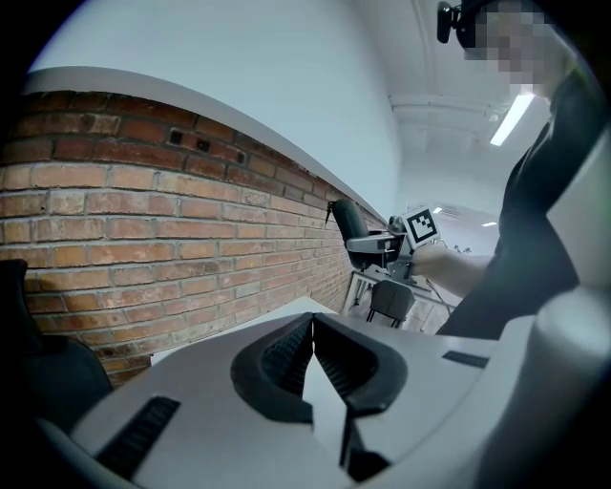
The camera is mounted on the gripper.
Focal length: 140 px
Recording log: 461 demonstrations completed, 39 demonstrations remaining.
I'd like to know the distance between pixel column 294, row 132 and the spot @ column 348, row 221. From pixel column 294, row 132 to the spot @ column 348, row 221 it is 306 millimetres.
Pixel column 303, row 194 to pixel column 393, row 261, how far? The estimated distance from pixel column 393, row 261 to pixel column 303, row 194 is 512 millimetres.
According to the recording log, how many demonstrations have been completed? The log states that 461 demonstrations have been completed.
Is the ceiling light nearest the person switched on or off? Switched on.
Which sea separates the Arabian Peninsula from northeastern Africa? The Red Sea separates the Arabian Peninsula from northeastern Africa.
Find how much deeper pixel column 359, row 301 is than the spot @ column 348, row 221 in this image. Pixel column 359, row 301 is farther from the camera than the spot @ column 348, row 221 by 1994 millimetres.
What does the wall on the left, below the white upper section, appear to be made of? The lower part of the wall appears to be made of brick.
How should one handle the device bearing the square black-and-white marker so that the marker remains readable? Keep the marker uncovered.
